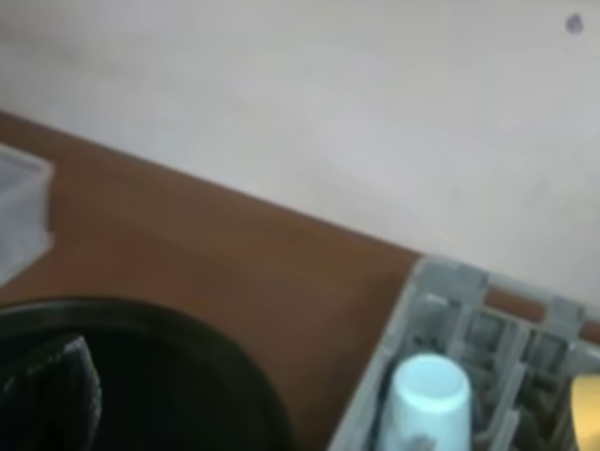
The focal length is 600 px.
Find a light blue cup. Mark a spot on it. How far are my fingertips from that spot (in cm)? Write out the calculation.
Where the fingertips would meet: pixel (376, 369), depth ≈ 9.5 cm
Light blue cup: pixel (426, 411), depth ≈ 41.6 cm
Forward = object depth - fingertip depth = 41.6 - 9.5 = 32.1 cm
Right of the fingertips ≈ 3.4 cm
Down from the fingertips ≈ 14.8 cm
Total distance = sqrt(forward^2 + right^2 + down^2) = sqrt(32.1^2 + 3.4^2 + 14.8^2) = 35.5 cm
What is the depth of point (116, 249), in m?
0.675
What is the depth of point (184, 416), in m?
0.489
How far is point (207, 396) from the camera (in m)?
0.512
